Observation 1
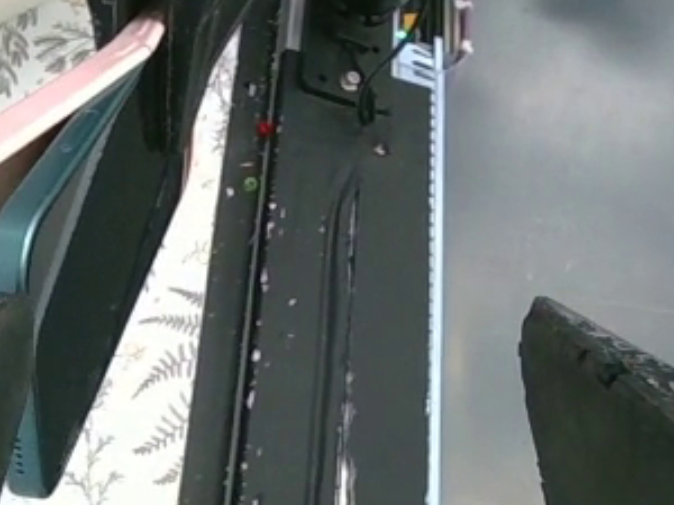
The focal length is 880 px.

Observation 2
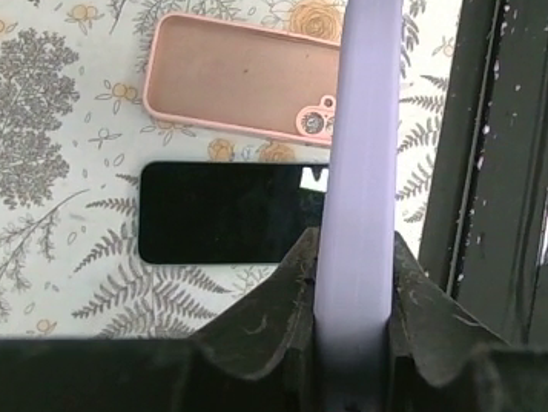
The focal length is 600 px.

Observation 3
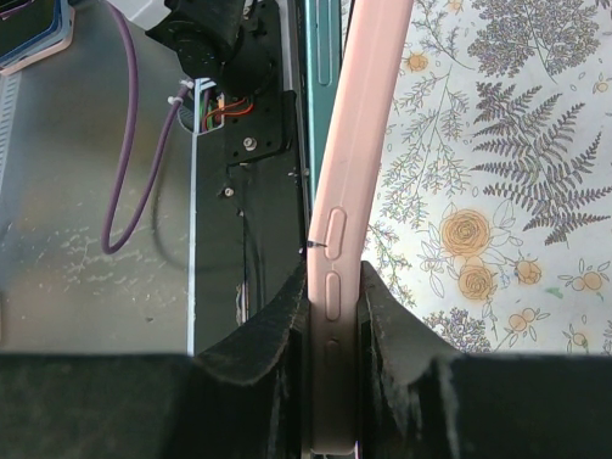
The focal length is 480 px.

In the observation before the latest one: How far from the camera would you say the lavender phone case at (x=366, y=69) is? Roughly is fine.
11 cm
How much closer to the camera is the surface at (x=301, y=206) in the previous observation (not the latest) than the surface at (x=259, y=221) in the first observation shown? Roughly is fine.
14 cm
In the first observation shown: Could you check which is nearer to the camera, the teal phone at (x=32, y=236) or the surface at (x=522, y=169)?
The teal phone at (x=32, y=236)
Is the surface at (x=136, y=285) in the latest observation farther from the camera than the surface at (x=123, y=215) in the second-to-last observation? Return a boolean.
True
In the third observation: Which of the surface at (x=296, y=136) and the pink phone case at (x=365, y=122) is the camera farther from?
The surface at (x=296, y=136)
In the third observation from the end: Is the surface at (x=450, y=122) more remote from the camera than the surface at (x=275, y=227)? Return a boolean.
True
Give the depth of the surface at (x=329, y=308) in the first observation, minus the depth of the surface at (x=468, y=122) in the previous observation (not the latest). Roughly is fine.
11 cm
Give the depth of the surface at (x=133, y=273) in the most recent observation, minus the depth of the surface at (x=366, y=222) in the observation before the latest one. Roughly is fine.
43 cm
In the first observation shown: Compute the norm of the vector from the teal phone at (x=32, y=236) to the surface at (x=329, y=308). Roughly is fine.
41 cm
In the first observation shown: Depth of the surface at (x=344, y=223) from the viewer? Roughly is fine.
58 cm
